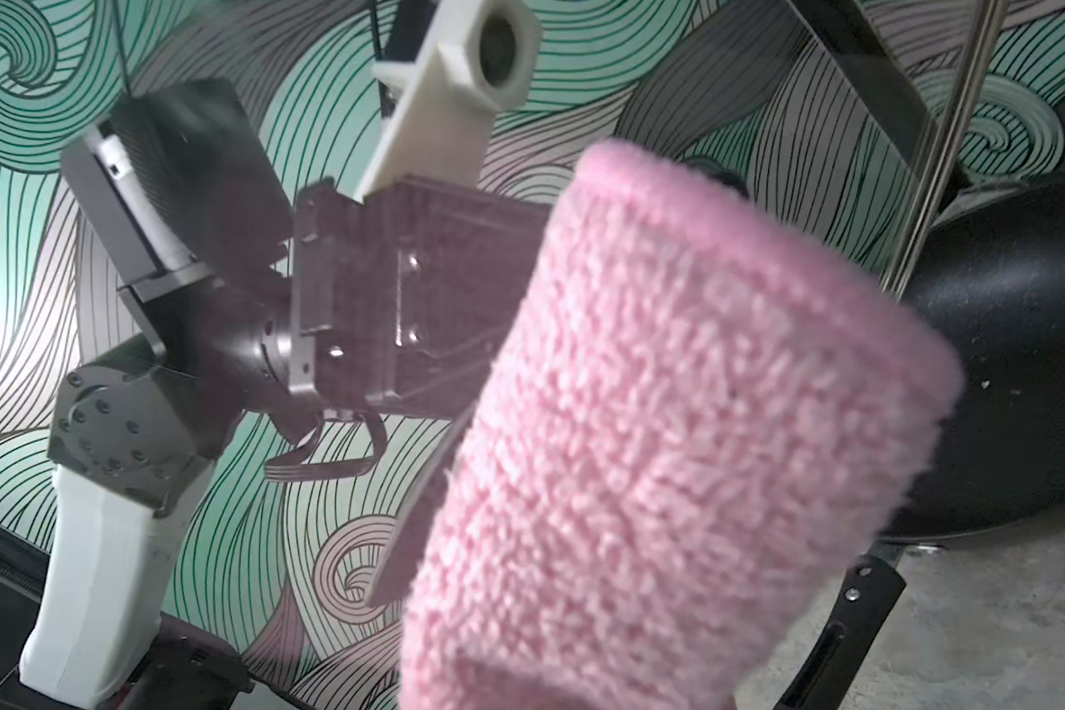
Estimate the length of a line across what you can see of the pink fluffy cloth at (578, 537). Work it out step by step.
Actual span ≈ 4.0 cm
Edges: (449, 486), (790, 623)
Span in pixels = sqrt((790 - 449)^2 + (623 - 486)^2) = 367 px
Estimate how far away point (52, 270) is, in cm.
58.3
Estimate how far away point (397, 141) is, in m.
0.18
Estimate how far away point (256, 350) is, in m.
0.23
